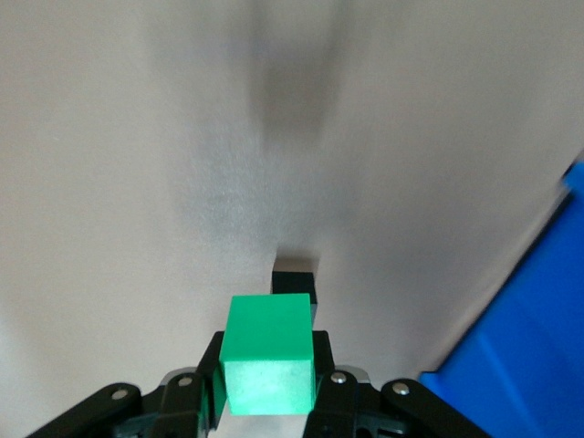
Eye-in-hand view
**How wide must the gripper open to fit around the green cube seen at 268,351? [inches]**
1.4

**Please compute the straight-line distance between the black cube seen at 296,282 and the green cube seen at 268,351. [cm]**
15.5

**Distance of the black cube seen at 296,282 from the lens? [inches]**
11.2

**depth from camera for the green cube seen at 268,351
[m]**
0.130

